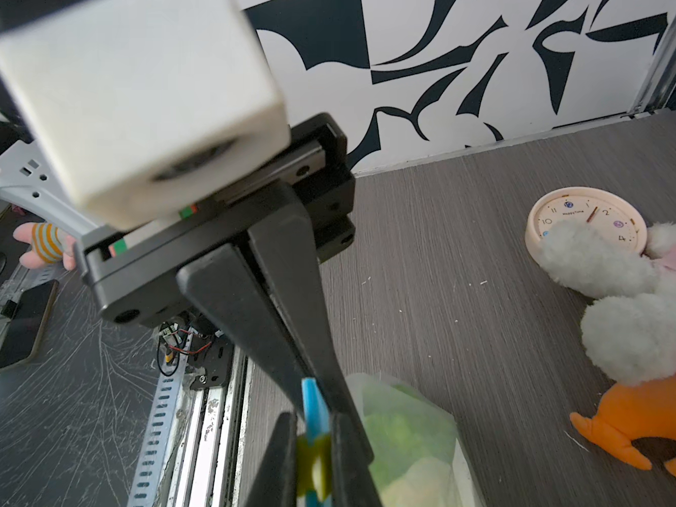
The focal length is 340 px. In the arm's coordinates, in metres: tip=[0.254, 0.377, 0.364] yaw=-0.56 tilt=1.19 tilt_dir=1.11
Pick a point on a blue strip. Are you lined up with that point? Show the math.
Blue strip: pixel (310, 397)
Where the gripper would land if lowered straight down: (324, 430)
Error right in the image ≈ -0.003 m
Error up in the image ≈ 0.007 m
Image right, in the arm's axes = (cos(yaw), sin(yaw)) = (cos(-0.56), sin(-0.56)) = (0.847, -0.531)
Image up, in the arm's axes = (-sin(yaw), cos(yaw)) = (0.531, 0.847)
Move = error right · image right + error up · image up = -0.003 · (0.847, -0.531) + 0.007 · (0.531, 0.847) = (0.001, 0.008) m
New position = tip + move = (0.254, 0.377) + (0.001, 0.008) = (0.255, 0.385) m
Length of the move = √(0.001² + 0.008²) = 0.008 m
Lined up (within 0.02 m)? 0.008 < 0.02, so yes
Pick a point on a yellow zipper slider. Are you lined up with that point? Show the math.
Yellow zipper slider: pixel (313, 460)
Where the gripper would land if lowered straight down: (324, 430)
Error right in the image ≈ -0.001 m
Error up in the image ≈ -0.009 m
Image right, in the arm's axes = (cos(yaw), sin(yaw)) = (cos(-0.56), sin(-0.56)) = (0.847, -0.531)
Image up, in the arm's axes = (-sin(yaw), cos(yaw)) = (0.531, 0.847)
Move = error right · image right + error up · image up = -0.001 · (0.847, -0.531) + (-0.009) · (0.531, 0.847) = (-0.006, -0.007) m
New position = tip + move = (0.254, 0.377) + (-0.006, -0.007) = (0.248, 0.370) m
Length of the move = √((-0.006)² + (-0.007)²) = 0.009 m
Lined up (within 0.02 m)? 0.009 < 0.02, so yes
